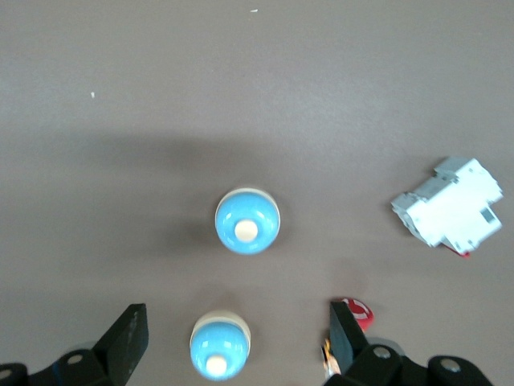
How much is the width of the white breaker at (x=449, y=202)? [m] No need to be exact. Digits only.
0.08
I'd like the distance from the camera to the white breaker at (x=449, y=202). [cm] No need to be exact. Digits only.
27
